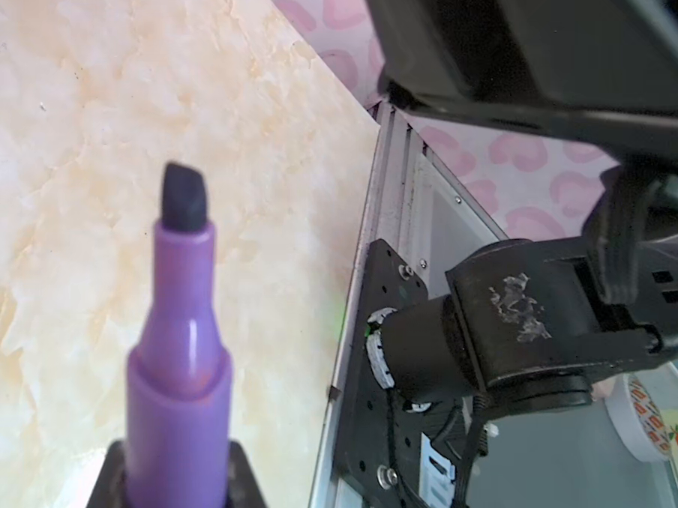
[request] From this vantage point, how far off is the held purple pen at 180,404? A rough figure will do. Tell me briefly.
[reply] Somewhere near 61 mm.
[request] Looking at this photo, what's the depth of point 461,302? A rough figure will do. Tell me briefly.
[reply] Approximately 363 mm.
[request] Tell me how far into the scene point 622,124 sits, measured from the camera. A rough figure will do. Tell me briefly.
[reply] That's 97 mm.
